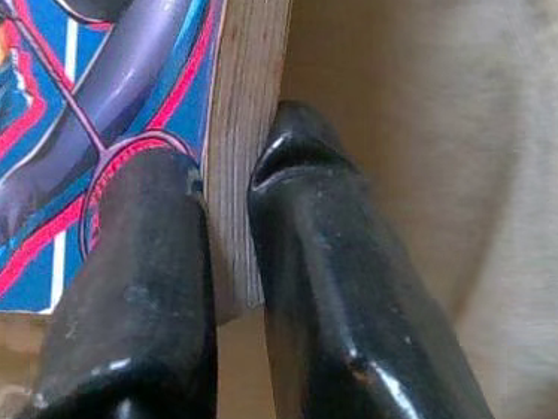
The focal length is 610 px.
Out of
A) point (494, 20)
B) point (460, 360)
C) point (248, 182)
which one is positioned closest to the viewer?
point (460, 360)

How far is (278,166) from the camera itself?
0.082 m

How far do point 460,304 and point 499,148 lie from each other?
0.033 m

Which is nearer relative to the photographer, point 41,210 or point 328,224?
point 328,224

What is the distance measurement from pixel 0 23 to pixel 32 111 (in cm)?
2.8

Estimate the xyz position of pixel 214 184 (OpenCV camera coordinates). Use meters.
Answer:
(-0.009, -0.003, 0.083)

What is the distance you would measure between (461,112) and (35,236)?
0.097 m

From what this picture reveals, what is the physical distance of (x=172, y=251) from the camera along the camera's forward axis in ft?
0.210

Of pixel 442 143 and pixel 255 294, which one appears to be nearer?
pixel 255 294

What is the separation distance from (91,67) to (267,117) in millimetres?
60

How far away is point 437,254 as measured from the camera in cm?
12.6

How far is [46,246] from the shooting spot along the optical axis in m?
0.132

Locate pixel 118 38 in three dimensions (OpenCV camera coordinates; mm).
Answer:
(-35, -37, 126)

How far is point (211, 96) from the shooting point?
8.6cm

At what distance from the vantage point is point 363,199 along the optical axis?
7.5 cm

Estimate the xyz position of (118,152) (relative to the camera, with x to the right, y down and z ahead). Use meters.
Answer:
(-0.033, -0.012, 0.120)

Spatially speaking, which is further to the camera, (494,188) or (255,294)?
(494,188)

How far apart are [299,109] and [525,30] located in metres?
0.059

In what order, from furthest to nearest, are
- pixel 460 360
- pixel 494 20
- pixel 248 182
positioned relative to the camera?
pixel 494 20 > pixel 248 182 > pixel 460 360

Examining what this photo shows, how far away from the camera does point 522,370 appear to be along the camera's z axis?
0.410 feet

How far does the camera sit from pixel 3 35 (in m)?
0.146

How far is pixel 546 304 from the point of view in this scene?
123 millimetres
